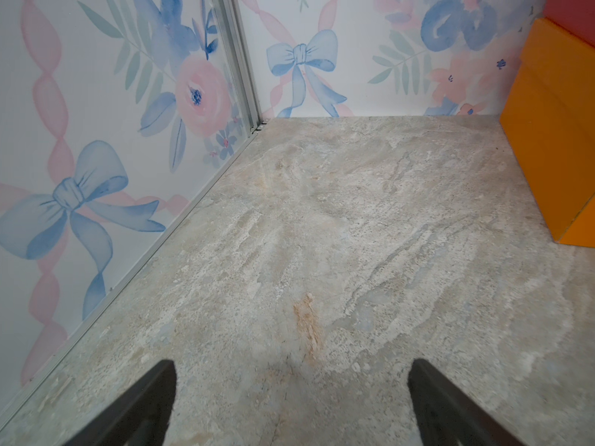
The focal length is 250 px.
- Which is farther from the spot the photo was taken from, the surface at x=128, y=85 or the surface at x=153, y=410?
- The surface at x=128, y=85
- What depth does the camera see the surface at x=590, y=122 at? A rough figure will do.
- 8 inches
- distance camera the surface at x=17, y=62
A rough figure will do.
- 9 inches
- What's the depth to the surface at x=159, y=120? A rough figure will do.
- 14 inches
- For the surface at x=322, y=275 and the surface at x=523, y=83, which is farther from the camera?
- The surface at x=523, y=83
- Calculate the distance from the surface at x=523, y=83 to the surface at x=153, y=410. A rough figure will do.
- 18 inches
